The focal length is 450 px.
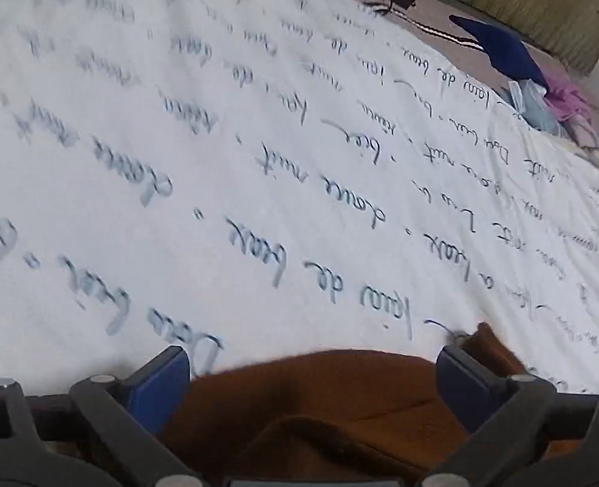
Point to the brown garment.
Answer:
[320,424]

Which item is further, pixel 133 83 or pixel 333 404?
pixel 133 83

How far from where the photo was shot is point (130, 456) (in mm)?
65

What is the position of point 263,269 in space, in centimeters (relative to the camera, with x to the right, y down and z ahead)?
(-1.8, 1.3, 23.1)

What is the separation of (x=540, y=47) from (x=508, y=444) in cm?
190.3

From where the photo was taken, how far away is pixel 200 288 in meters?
0.208

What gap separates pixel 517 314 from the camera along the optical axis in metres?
0.310

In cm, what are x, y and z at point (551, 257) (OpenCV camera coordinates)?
(23.9, 1.3, 38.5)

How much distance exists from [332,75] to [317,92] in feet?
0.131

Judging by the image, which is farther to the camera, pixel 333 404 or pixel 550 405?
pixel 333 404

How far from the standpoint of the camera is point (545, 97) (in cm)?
95.0

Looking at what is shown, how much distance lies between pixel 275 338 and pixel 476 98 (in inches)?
15.52

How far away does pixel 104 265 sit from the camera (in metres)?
0.189

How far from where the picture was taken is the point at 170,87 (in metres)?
0.269

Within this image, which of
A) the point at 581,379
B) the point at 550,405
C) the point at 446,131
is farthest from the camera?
the point at 446,131

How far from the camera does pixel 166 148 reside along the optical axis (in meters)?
0.242

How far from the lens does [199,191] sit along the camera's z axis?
0.779ft

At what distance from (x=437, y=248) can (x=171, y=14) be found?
27.0cm
